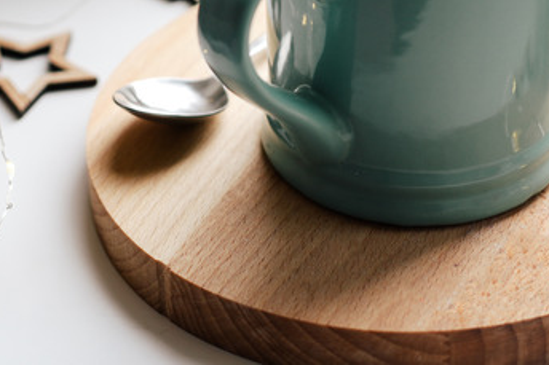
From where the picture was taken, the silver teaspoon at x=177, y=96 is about 49.9 centimeters away.
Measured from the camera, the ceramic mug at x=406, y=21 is 42.9 centimeters away.
